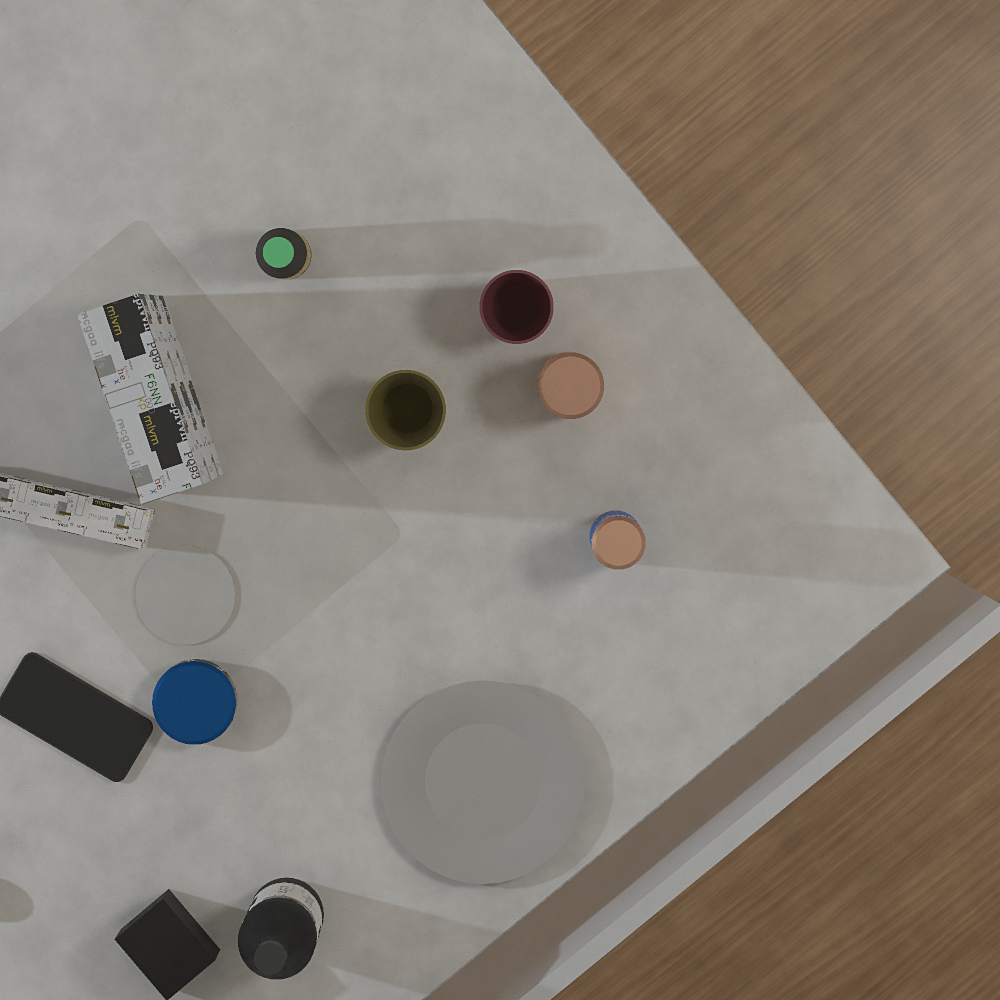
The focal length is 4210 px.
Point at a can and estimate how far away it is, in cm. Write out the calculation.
Pixel: (570, 385)
Endpoints: (537, 385), (603, 385)
Size in the image = 603 - 537 = 66 px
Real size: about 6.5 cm
Distance from the camera = focal length * real size / size in the image = 4210 * 6.5 / 66 = 414.6 cm
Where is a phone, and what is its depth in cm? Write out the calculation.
Pixel: (74, 717)
Endpoints: (10, 679), (138, 754)
Size in the image = sqrt((138 - 10)^2 + (754 - 679)^2) = 148 px
Real size: about 15.2 cm
Distance from the camera = focal length * real size / size in the image = 4210 * 15.2 / 148 = 432.4 cm
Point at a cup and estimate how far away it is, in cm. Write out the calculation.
Pixel: (516, 306)
Endpoints: (479, 307), (553, 307)
Size in the image = 553 - 479 = 74 px
Real size: about 7.4 cm
Distance from the camera = focal length * real size / size in the image = 4210 * 7.4 / 74 = 421.0 cm
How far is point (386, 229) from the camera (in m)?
4.27
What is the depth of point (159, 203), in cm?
427.1
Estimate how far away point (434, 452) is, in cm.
428.0
